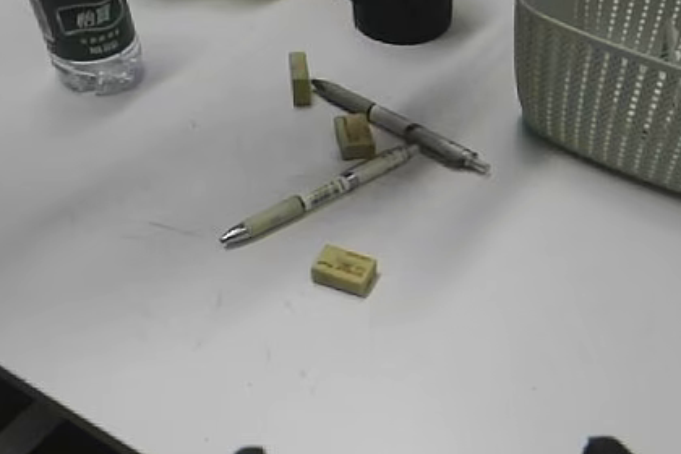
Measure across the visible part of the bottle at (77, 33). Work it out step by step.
Physical size: about 5.4 cm
Opposite edges: (46, 43), (130, 18)
Size in the image = sqrt((130 - 46)^2 + (43 - 18)^2) = 88 px
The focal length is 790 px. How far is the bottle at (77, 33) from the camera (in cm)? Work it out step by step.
Distance = focal length * physical size / size in the image = 790 * 5.4 / 88 = 48.5 cm
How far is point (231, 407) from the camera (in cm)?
39.5
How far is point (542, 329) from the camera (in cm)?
43.3
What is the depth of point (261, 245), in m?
0.47
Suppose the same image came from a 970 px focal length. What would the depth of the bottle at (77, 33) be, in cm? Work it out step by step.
Distance = focal length * physical size / size in the image = 970 * 5.4 / 88 = 59.5 cm
